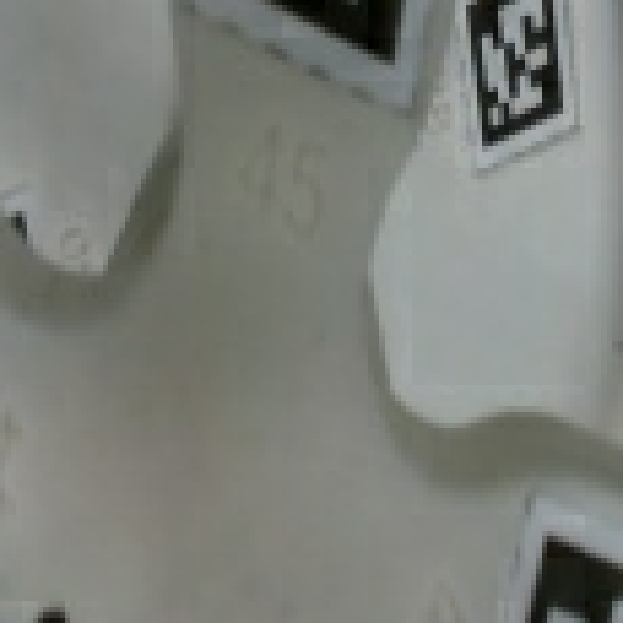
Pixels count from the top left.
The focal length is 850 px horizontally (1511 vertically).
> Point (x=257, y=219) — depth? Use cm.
9.3 cm.
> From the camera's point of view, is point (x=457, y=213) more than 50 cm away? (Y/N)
N.
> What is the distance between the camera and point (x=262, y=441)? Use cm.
9.7 cm.
